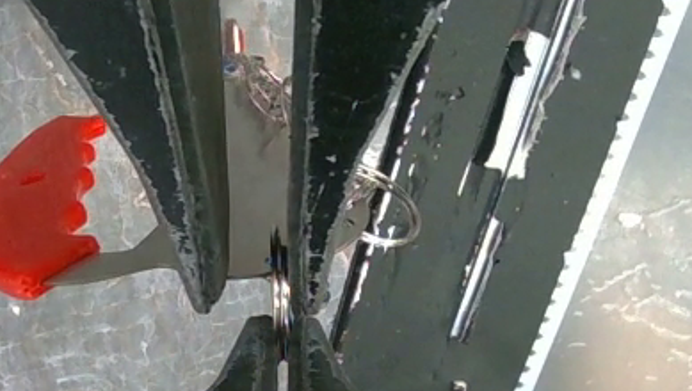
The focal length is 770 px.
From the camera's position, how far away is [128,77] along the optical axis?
8.8cm

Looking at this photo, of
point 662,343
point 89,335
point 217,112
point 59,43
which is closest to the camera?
point 59,43

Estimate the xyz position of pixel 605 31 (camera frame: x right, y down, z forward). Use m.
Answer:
(0.127, -0.080, 0.391)

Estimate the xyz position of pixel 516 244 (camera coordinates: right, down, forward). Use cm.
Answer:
(9.1, 2.7, 41.9)

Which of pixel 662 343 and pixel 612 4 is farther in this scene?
pixel 662 343

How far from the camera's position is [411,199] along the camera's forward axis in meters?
0.40

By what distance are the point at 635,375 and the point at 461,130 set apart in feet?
0.68

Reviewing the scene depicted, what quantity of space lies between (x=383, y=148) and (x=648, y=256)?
177 mm

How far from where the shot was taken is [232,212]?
0.14 metres

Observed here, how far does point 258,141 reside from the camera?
0.485ft

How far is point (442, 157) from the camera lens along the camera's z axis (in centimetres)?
39.1

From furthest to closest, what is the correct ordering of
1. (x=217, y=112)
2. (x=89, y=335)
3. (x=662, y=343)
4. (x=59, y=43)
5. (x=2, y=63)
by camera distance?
1. (x=662, y=343)
2. (x=89, y=335)
3. (x=2, y=63)
4. (x=217, y=112)
5. (x=59, y=43)

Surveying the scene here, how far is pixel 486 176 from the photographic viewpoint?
0.40 m

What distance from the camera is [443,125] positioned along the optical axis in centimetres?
38.6

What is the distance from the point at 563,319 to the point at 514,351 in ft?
0.11

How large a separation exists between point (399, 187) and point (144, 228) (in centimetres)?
12.7

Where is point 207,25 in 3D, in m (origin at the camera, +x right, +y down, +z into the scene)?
(-0.020, -0.024, 0.108)

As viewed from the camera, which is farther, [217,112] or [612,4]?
[612,4]

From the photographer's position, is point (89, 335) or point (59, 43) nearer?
point (59, 43)

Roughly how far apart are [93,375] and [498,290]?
0.22 m

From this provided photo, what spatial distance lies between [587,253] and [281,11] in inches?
8.56

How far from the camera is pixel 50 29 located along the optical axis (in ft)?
0.27

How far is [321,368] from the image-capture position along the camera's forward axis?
11.1cm
